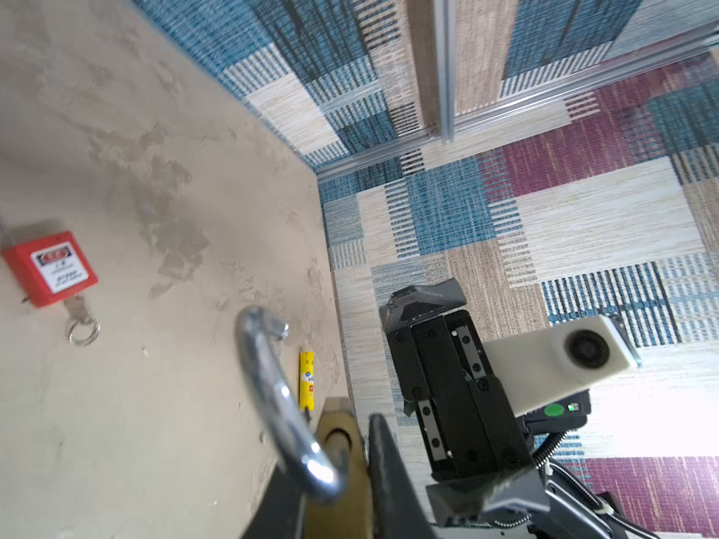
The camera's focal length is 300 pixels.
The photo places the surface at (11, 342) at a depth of 0.204 meters.
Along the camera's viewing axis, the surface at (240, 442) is 0.399 meters out.
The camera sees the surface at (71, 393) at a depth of 0.232 meters.
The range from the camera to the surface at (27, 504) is 0.198 meters.
